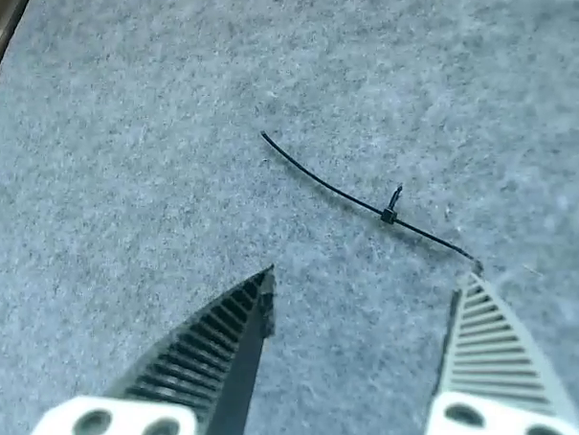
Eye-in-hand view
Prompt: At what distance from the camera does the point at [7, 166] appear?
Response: The point at [7, 166] has a depth from the camera of 32.1 centimeters.

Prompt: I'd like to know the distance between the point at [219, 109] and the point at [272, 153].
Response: The Euclidean distance from the point at [219, 109] to the point at [272, 153] measures 4.7 centimeters.

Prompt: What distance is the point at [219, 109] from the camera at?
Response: In camera coordinates, the point at [219, 109] has a depth of 22.4 centimeters.

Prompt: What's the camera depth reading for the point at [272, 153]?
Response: Relative to the camera, the point at [272, 153] sits at a depth of 19.8 centimeters.

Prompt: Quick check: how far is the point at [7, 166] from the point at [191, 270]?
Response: The real-world distance between the point at [7, 166] and the point at [191, 270] is approximately 21.2 centimeters.

